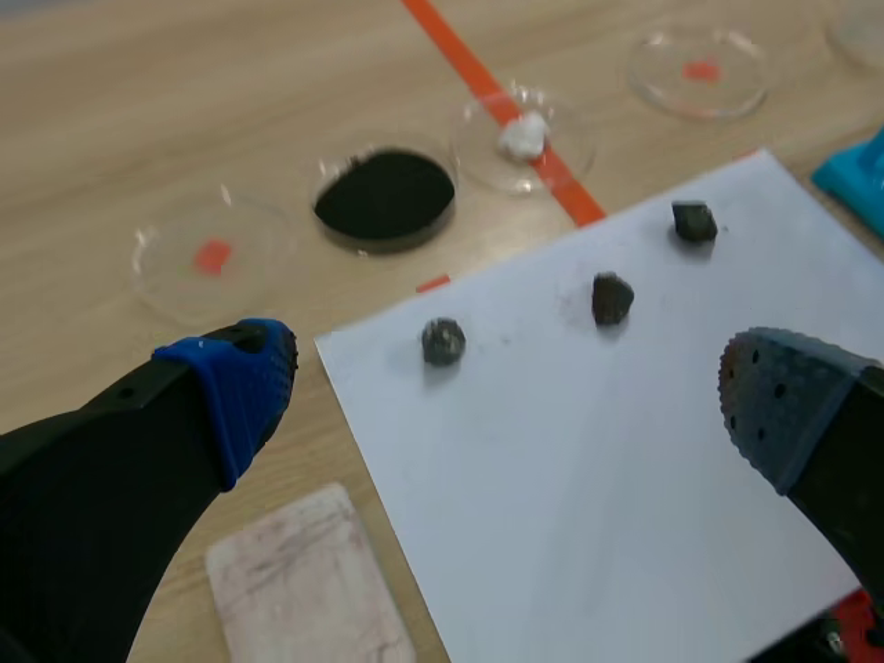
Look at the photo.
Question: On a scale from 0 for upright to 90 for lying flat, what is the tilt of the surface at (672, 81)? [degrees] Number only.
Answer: 90

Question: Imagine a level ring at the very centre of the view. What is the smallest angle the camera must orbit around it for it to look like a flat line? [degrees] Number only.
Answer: 61

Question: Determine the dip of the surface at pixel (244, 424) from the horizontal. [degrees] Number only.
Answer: 82

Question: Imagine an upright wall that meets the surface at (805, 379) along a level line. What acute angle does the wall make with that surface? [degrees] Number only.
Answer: 2

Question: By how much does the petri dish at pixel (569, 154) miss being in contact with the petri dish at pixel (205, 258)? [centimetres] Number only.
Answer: 10.9

